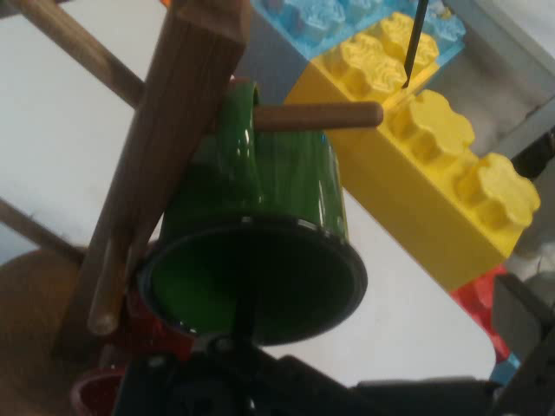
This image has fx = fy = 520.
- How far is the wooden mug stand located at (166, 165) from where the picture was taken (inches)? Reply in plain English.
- Roughly 7.4 inches from the viewpoint.
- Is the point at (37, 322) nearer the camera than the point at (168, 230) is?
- No
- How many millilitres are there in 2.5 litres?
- There are 2,500 millilitres in 2.5 litres.
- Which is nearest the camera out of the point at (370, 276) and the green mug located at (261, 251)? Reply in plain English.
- The closer one is the green mug located at (261, 251).
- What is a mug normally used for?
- A mug is normally used for holding drinks such as coffee or tea.
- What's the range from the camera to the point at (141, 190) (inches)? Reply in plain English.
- That's 7.9 inches.
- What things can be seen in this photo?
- There is a green mug with a dark rim, a wooden stand with pegs, yellow, blue and red toy blocks, something red near the stand's base, a white surface and part of a black gripper.
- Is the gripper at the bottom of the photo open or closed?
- It looks open.
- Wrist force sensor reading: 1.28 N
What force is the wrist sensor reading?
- The wrist force sensor reads 1.28 N.
